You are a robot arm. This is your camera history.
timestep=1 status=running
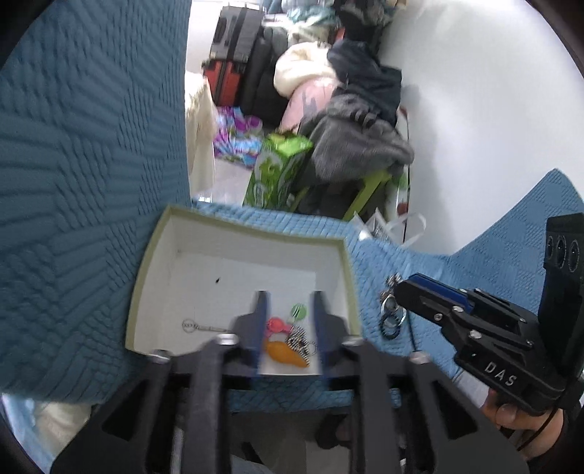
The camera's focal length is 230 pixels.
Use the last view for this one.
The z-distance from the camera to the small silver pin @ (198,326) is 28 cm.
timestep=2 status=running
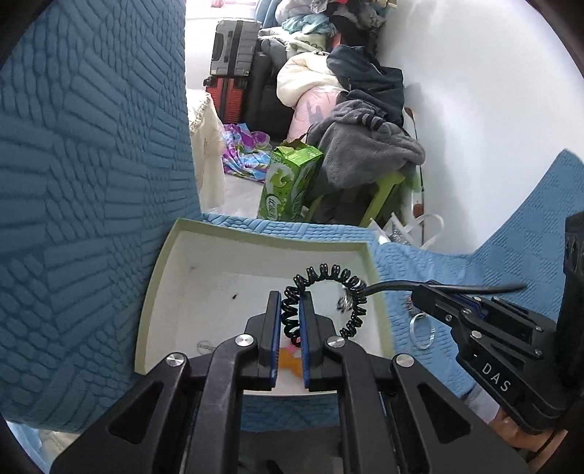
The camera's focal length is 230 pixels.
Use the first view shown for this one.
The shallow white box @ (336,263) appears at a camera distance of 30 cm.
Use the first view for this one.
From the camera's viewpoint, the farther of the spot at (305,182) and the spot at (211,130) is the spot at (305,182).
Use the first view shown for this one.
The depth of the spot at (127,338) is 15 cm.
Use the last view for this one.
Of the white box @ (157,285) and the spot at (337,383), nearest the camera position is the spot at (337,383).
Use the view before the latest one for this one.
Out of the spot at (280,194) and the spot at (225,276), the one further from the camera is the spot at (280,194).
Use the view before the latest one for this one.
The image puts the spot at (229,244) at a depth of 31 cm.
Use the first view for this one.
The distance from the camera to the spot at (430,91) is 68 cm.
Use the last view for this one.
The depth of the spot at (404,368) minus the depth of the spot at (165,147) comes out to -14 cm.
